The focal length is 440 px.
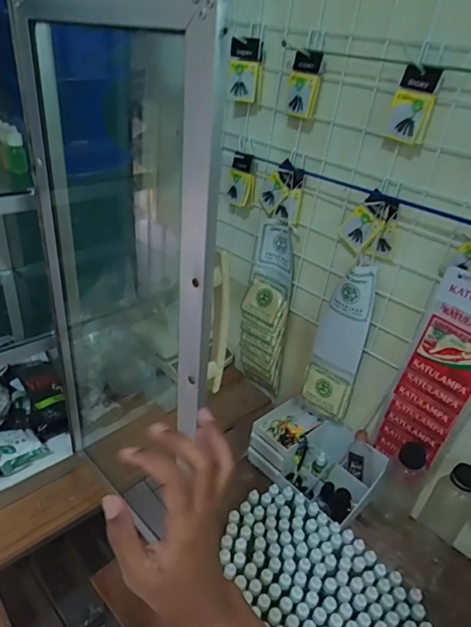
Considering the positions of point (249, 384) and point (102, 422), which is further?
point (249, 384)

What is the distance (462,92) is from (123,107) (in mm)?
563

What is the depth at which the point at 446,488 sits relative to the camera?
2.373ft

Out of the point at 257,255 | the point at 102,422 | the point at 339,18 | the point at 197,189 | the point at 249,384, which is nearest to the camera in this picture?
the point at 197,189

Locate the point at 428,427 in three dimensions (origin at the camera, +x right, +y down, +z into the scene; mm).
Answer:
(311, 185, 718)

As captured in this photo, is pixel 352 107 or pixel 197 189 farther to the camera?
pixel 352 107

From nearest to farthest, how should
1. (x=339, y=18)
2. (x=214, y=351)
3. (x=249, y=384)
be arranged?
(x=214, y=351)
(x=339, y=18)
(x=249, y=384)

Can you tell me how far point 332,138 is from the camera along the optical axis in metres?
0.710

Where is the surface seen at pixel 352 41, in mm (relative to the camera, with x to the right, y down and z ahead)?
(170, -394, 642)

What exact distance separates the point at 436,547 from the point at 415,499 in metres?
0.082

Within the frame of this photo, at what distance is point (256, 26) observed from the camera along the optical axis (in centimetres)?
73.5

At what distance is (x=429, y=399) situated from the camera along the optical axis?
0.696m

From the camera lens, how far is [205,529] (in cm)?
34.6

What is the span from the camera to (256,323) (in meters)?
0.884

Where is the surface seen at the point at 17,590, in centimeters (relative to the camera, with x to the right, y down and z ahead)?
(-46.8, 59.5, 95.4)

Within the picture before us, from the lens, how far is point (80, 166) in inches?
34.53

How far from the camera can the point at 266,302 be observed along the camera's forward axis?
34.08 inches

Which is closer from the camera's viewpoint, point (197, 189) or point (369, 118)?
point (197, 189)

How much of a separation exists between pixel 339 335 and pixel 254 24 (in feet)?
1.781

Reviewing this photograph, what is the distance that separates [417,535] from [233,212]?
702mm

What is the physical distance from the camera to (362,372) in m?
0.805

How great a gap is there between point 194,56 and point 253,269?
0.629 meters

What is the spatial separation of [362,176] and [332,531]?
579mm
